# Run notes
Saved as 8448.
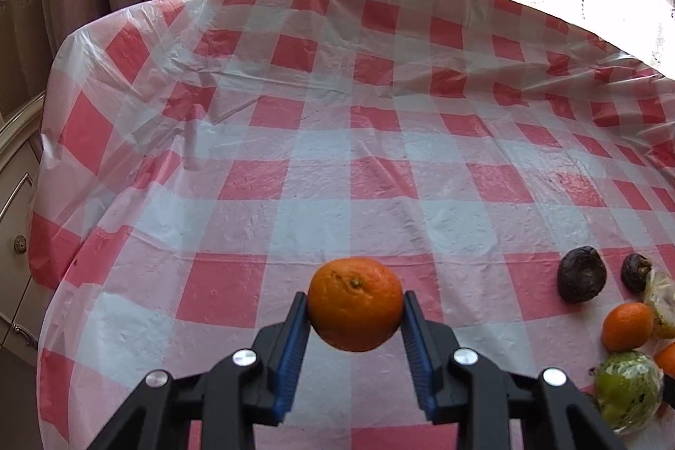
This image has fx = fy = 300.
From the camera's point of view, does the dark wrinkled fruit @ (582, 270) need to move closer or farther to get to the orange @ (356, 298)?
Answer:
closer
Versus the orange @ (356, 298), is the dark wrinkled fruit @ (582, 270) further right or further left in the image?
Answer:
right
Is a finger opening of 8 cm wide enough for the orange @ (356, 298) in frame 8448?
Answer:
yes
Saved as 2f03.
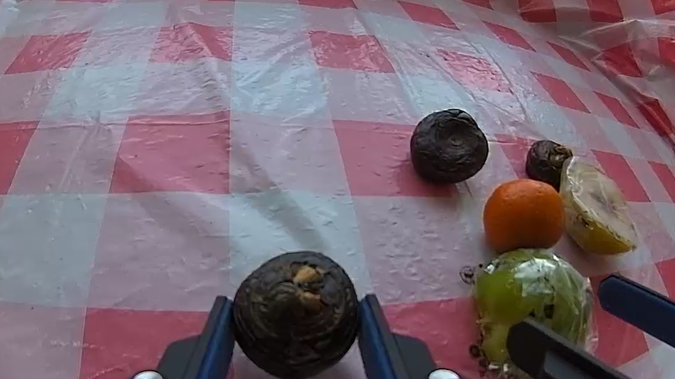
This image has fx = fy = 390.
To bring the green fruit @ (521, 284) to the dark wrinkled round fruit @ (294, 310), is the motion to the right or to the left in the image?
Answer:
left
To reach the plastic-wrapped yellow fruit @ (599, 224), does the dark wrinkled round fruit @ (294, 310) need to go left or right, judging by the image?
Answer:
right
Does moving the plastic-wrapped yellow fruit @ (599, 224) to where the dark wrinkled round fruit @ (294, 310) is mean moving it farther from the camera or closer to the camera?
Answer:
closer
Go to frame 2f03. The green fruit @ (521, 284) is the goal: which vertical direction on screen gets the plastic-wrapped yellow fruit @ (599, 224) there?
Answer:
down
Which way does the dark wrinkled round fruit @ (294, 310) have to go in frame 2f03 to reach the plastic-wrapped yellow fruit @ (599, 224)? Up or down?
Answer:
up
